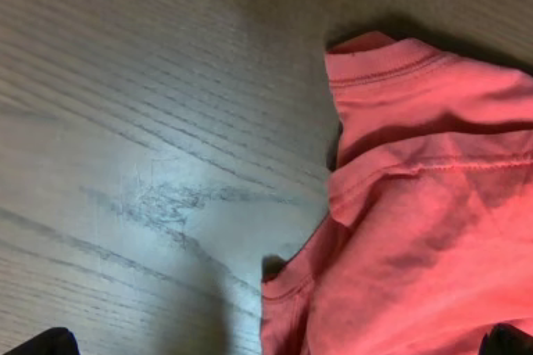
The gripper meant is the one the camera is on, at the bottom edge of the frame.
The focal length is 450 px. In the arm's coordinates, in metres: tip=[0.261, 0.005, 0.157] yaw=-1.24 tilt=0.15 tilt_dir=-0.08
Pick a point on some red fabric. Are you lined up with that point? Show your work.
Red fabric: pixel (525, 212)
Going straight down, the gripper lands at: (261, 155)
Error right in the picture ≈ 0.144 m
Error up in the picture ≈ -0.025 m
Picture right, in the arm's axes = (cos(yaw), sin(yaw)) = (cos(-1.24), sin(-1.24)) = (0.325, -0.946)
Picture up, in the arm's axes = (-sin(yaw), cos(yaw)) = (0.946, 0.325)
Move = error right · picture right + error up · picture up = 0.144 · (0.325, -0.946) + (-0.025) · (0.946, 0.325) = (0.023, -0.144) m
New position = tip + move = (0.261, 0.005) + (0.023, -0.144) = (0.284, -0.139) m
Length of the move = √(0.023² + (-0.144)²) = 0.146 m
Lined up (within 0.02 m)? 0.146 ≥ 0.02, so no
